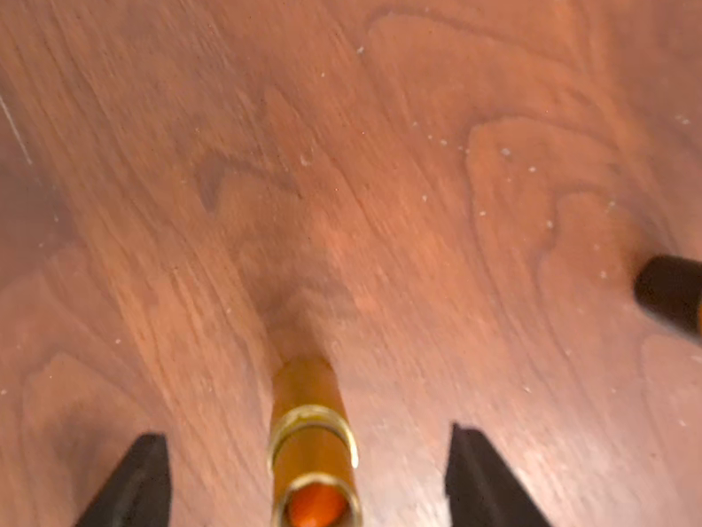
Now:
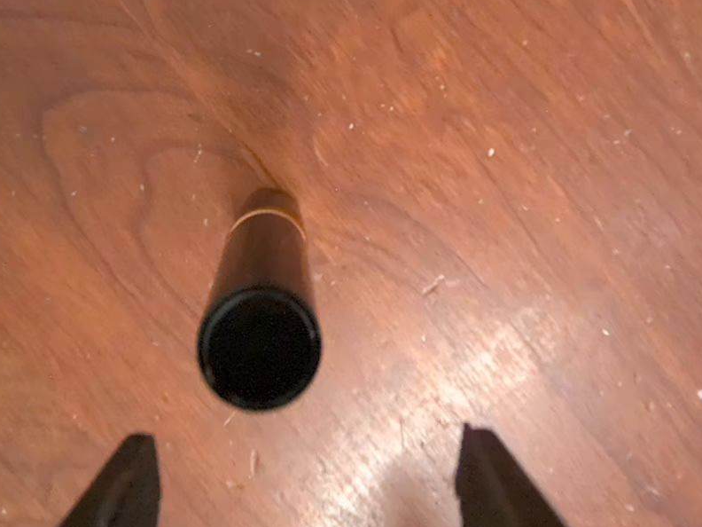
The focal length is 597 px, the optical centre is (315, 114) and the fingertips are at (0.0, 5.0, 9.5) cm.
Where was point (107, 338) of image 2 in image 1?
[480, 370]
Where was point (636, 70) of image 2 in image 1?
out of view
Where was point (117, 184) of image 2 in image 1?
[526, 215]
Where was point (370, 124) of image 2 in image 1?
out of view
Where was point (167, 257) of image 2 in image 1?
[558, 301]
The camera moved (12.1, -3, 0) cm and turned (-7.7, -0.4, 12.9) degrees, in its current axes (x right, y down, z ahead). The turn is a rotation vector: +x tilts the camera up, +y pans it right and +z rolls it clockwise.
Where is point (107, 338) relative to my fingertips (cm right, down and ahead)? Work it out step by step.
In image 1: (480, 370)
Lens distortion: small
Corrected for the turn = (480, 370) rotated by (7.7, 0.4, -12.9) degrees = (520, 240)
Parallax in x = 520 - 107 = 413 px
Pixels from centre = 520 - 315 = 205 px
Depth = (focal length · move right - pixels from centre · move ahead) / parallax = (597 · 12.1 - 205 · 0) / 413 = (7223.7 - 0) / 413 = 7223.7 / 413 = 17.5 cm
Right of the camera ≈ -6.1 cm
Down from the camera ≈ 6.1 cm
From the fingertips = (right, down, depth) - fingertips = (-6.1, 6.1, 17.5) - (0.0, 5.0, 9.5) = (-6.1, 1.1, 8.0) cm
Is that point where the fingertips would close? no
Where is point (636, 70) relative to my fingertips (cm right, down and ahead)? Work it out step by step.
In image 1: out of view, so can't triangulate
Depth ≈ 17.7 cm
Right of the camera = (x - centre x) · depth / focal length = (636 - 315) · 17.7 / 597 = 9.5 cm
Down from the camera = (y - centre y) · depth / focal length = (70 - 114) · 17.7 / 597 = -1.3 cm
From the fingertips = (right, down, depth) - fingertips = (9.5, -1.3, 17.7) - (0.0, 5.0, 9.5) = (9.5, -6.3, 8.2) cm
Is that point where the fingertips would close? no
